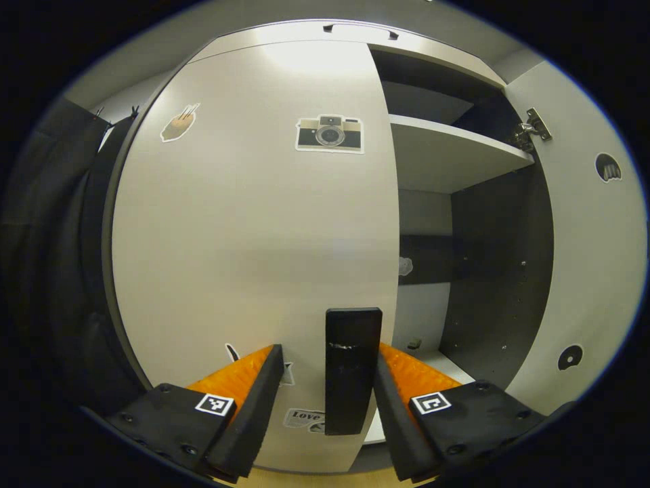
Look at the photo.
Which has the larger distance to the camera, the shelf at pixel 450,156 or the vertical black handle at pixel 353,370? The shelf.
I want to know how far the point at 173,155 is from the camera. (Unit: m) 0.141 meters.
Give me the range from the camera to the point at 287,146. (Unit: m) 0.143 meters.
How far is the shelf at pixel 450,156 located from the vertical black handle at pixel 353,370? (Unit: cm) 29.5 centimeters.
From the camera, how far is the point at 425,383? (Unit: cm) 7.6 centimeters.
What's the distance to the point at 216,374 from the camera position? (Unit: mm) 88 millimeters.
